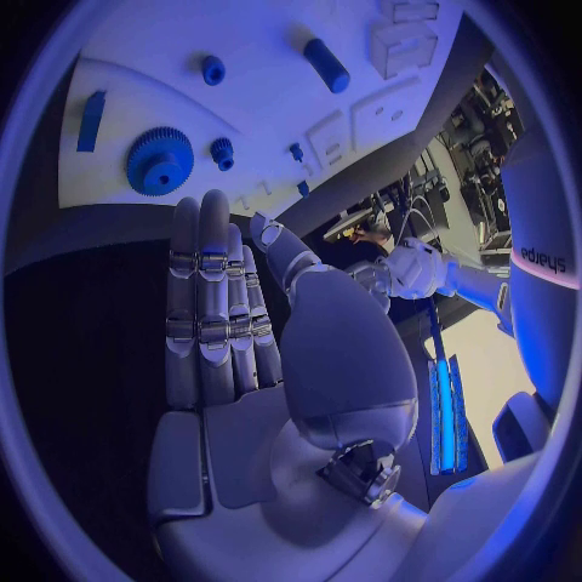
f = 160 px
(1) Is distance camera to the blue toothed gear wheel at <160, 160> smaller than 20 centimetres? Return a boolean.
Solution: True
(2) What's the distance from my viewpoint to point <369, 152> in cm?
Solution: That's 26.1 centimetres.
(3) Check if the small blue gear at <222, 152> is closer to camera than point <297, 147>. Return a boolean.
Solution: True
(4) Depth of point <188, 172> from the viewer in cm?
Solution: About 12.2 centimetres from the camera.
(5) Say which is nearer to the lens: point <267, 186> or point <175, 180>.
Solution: Pretty sure it's point <175, 180>.
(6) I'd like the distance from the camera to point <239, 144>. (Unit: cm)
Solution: It's 14.2 centimetres away.
